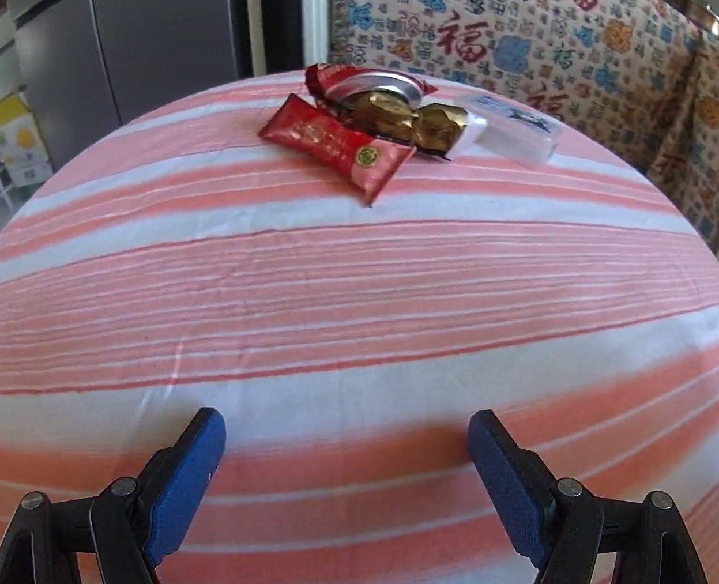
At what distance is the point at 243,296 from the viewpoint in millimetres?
146

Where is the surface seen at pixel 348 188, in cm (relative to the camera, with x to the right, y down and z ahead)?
(-0.6, -6.0, 20.2)

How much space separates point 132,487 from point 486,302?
0.484 ft

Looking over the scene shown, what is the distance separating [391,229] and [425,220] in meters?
0.021

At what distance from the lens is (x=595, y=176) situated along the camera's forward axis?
10.24 inches

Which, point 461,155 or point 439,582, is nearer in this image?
point 439,582

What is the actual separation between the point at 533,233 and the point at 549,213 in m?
0.033

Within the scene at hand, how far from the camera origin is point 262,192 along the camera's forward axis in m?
0.197

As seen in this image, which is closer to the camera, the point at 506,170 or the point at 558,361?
the point at 558,361

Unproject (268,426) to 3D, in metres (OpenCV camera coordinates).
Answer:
(-0.030, 0.044, 0.110)

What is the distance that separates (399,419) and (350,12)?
2.856ft

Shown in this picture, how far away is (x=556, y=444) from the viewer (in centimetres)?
11.0

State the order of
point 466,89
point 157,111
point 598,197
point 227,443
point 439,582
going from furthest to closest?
point 466,89 → point 157,111 → point 598,197 → point 227,443 → point 439,582

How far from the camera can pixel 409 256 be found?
167mm

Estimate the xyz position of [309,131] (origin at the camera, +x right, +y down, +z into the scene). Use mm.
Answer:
(-32, -105, 216)

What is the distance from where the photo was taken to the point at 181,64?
0.698m

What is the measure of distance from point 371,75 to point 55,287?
0.230 meters

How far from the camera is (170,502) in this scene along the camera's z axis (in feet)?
0.215

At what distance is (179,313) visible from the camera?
0.137 metres

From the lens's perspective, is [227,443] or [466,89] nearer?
[227,443]

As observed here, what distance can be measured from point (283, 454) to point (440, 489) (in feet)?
0.170

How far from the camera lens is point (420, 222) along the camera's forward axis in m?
0.185

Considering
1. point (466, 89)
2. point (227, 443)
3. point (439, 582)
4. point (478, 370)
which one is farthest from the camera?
point (466, 89)
